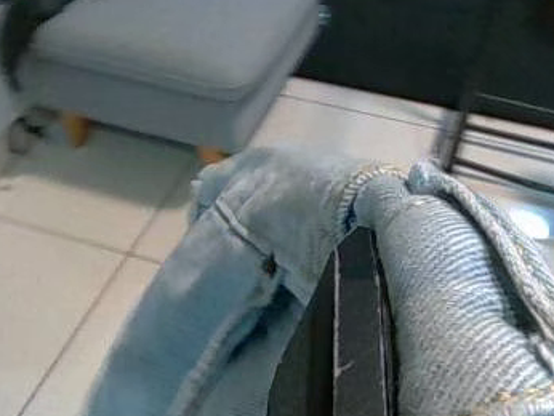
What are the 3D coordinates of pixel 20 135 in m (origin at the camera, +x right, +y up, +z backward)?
(-0.460, 0.134, -1.218)

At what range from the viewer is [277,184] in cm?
14.2

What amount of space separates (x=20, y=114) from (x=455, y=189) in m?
1.21

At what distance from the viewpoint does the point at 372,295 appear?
0.08 meters

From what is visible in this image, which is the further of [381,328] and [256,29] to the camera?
[256,29]

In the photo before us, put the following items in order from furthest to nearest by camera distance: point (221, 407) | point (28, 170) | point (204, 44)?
point (28, 170) → point (204, 44) → point (221, 407)

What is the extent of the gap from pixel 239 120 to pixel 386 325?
959 mm

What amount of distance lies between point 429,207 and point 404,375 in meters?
0.03

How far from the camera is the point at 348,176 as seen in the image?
0.414ft

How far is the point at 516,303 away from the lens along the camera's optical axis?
74 mm

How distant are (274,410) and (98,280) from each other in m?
1.04

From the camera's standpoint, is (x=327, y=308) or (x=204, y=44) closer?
(x=327, y=308)

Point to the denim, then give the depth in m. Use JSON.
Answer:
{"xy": [474, 301], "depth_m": 0.074}

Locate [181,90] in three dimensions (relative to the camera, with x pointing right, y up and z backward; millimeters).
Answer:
(-141, 177, -980)

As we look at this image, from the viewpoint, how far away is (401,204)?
10.0 cm

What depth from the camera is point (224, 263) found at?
142 millimetres

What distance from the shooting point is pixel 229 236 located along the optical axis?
0.14 meters

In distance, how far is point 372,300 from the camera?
0.08 m
